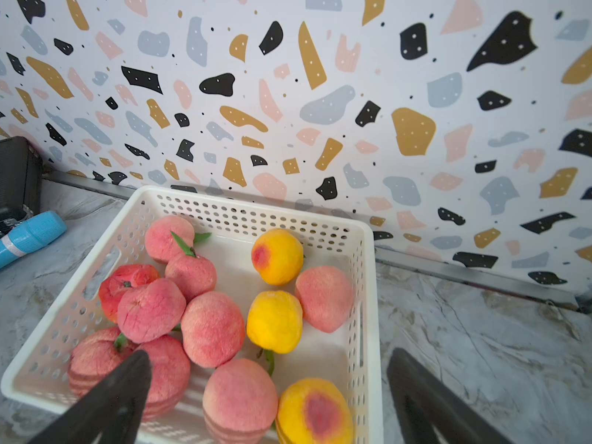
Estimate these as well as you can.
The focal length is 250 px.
By how much, and which way, is the peach at (x=212, y=321) off to the side of the gripper (cm)?
That's 6.2 centimetres to the left.
Would moving the gripper 6 centimetres in its pointing direction leave it still before the peach at (x=212, y=321)? True or false?
True
to reach the white perforated plastic basket at (x=340, y=356) do the jaws go right? True or false?
True
